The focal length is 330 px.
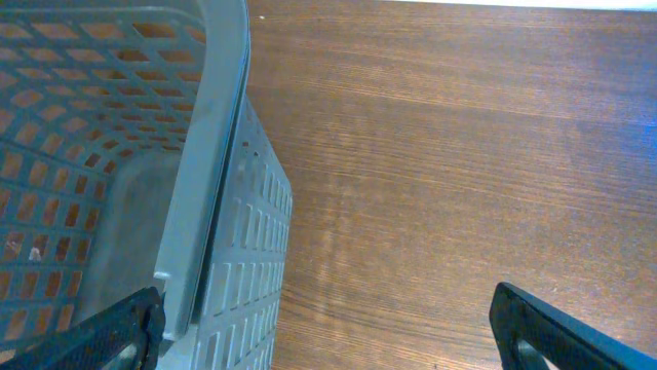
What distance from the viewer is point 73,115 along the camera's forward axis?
0.32 meters

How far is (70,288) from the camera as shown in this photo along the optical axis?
347 millimetres

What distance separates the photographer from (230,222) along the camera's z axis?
0.18 meters

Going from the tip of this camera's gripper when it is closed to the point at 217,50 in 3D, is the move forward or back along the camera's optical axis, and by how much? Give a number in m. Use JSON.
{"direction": "forward", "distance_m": 0.033}

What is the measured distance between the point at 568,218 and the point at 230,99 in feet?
1.25

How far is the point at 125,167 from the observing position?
1.315ft

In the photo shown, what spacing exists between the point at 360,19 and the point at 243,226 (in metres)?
0.37

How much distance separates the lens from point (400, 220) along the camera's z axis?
0.38 metres

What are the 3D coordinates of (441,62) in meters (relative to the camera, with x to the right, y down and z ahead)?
(0.142, -0.157, 0.423)

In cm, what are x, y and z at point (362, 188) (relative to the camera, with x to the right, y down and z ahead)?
(3.9, 0.3, 39.9)

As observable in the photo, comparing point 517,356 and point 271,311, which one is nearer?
point 517,356

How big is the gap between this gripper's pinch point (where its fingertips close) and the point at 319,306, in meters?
0.30

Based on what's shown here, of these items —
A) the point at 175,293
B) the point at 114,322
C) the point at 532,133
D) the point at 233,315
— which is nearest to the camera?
the point at 114,322

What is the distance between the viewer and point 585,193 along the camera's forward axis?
14.15 inches

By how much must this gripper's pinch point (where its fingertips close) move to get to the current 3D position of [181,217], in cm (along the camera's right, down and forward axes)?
(-5.1, -2.3, 2.2)

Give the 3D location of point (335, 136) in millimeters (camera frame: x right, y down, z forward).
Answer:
(6, -62, 420)

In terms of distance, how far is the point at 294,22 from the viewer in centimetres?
47.2

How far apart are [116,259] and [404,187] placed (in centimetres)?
34.3

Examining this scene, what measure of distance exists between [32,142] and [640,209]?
1.978 feet

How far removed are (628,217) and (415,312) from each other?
0.25m

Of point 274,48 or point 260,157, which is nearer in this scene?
point 260,157

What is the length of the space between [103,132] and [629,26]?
0.62 m

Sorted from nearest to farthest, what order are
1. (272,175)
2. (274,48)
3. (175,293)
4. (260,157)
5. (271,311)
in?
(175,293) < (260,157) < (272,175) < (271,311) < (274,48)

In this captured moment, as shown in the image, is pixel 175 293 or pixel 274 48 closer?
pixel 175 293

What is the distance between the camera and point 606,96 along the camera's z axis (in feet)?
1.25

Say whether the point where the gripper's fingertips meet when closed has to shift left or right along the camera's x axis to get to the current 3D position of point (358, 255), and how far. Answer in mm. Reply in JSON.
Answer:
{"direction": "right", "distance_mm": 33}

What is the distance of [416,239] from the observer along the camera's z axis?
375mm
